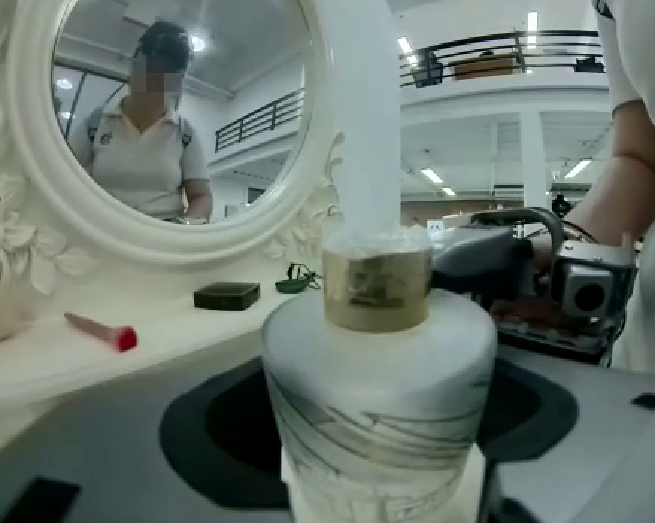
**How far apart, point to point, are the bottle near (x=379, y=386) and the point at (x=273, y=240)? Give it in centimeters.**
Around 33.2 cm.

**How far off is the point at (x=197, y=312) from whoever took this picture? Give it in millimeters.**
Depth: 236 mm.

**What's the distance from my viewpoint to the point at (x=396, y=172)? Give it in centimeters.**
It's about 83.6 cm away.

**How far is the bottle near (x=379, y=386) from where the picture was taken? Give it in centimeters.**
The depth is 6.5 cm.

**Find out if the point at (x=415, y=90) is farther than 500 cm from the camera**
no

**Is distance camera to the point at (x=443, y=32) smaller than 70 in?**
no

